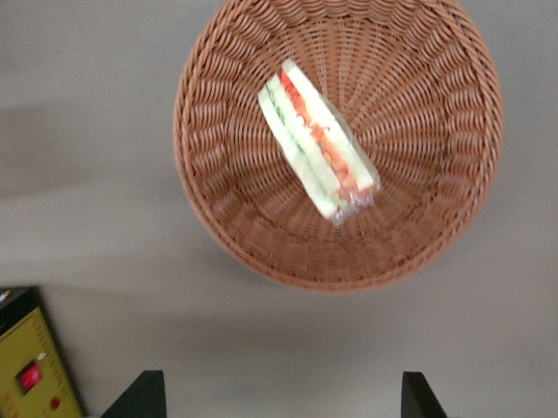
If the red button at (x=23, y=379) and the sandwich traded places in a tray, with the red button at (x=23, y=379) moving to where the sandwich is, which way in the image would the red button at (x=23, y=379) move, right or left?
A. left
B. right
B.
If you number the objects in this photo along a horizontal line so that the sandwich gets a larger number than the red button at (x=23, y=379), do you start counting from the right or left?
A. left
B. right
A.
